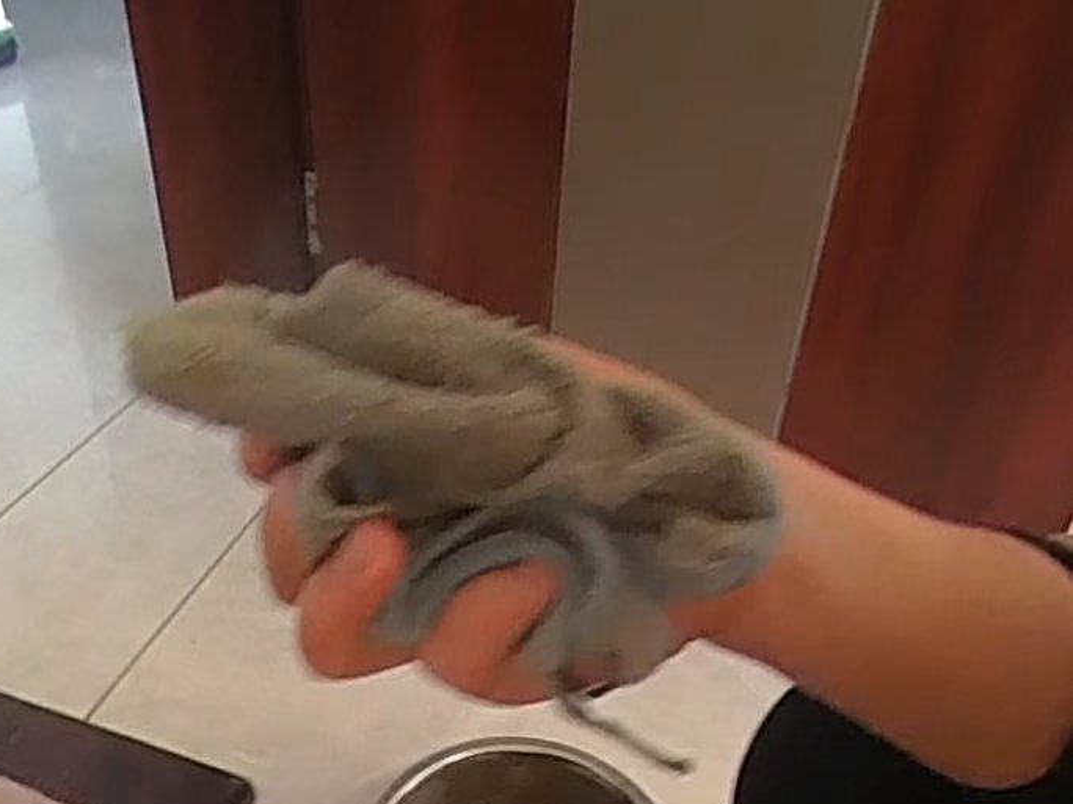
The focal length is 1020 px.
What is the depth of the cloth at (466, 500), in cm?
21.1
